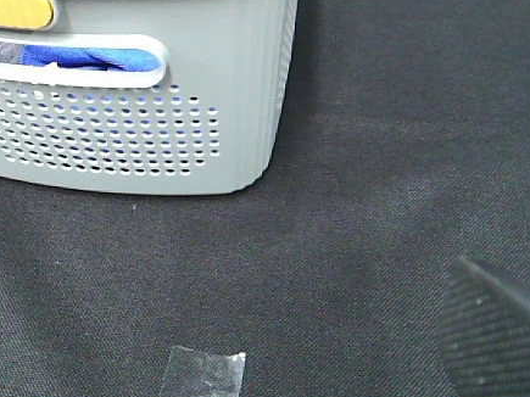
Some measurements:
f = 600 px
Prompt: Is the pixel column number of the grey perforated basket located at x=126, y=123 lower than that of the image's centre column?
Response: yes

Prompt: If the image were cropped to keep only x < width / 2, would the part of the grey perforated basket located at x=126, y=123 be cut out?
Response: no

